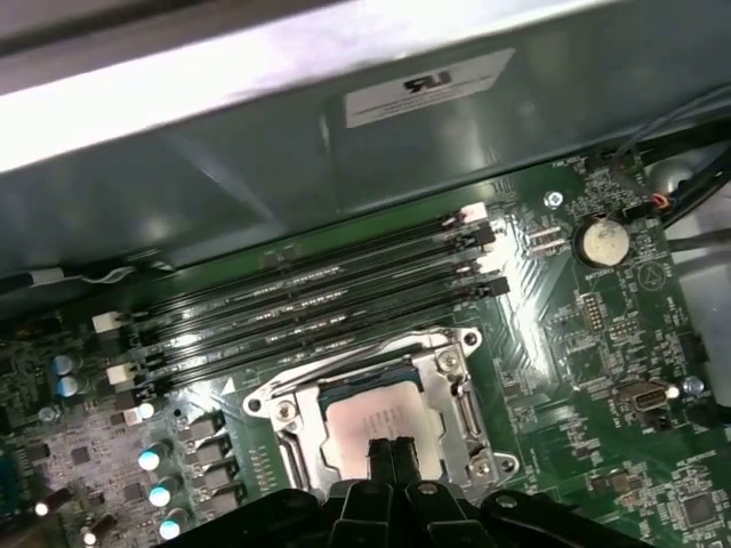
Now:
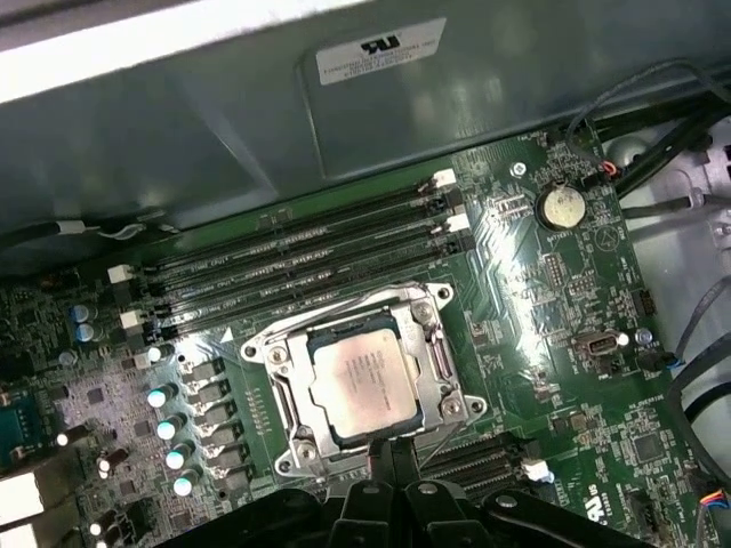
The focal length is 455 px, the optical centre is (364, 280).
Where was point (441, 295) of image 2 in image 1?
[468, 340]
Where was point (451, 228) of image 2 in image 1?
[482, 270]
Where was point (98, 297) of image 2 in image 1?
[83, 344]
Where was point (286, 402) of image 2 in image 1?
[294, 462]
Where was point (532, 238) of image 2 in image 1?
[569, 276]
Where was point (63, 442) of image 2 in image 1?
[43, 512]
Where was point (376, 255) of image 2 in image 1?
[395, 296]
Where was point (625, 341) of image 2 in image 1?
[675, 394]
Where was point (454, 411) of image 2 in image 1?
[483, 472]
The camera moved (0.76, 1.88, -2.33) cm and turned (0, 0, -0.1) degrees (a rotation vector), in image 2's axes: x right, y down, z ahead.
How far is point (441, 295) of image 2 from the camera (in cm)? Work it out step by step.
In image 1: (468, 340)
Lens distortion: small
Without the rotation = (468, 340) rotated by (0, 0, 0.1) degrees = (468, 340)
Disparity in y = 340 − 295 = 45 px
Pixels from centre = 340 − 280 = 60 px
Depth = (focal length × move down − pixels from centre × move ahead) ÷ disparity = (455 × 1.88 − 60 × (-2.33)) ÷ 45 = (855.4 − (-139.8)) ÷ 45 = 995.2 ÷ 45 = 22.1 cm
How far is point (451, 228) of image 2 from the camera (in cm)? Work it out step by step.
In image 1: (482, 270)
Lens distortion: small
Without the rotation = (482, 270) rotated by (0, 0, 0.1) degrees = (482, 270)
Disparity in y = 270 − 228 = 42 px
Pixels from centre = 270 − 280 = -10 px
Depth = (focal length × move down − pixels from centre × move ahead) ÷ disparity = (455 × 1.88 − (-10) × (-2.33)) ÷ 42 = (855.4 − 23.3) ÷ 42 = 832.1 ÷ 42 = 19.8 cm
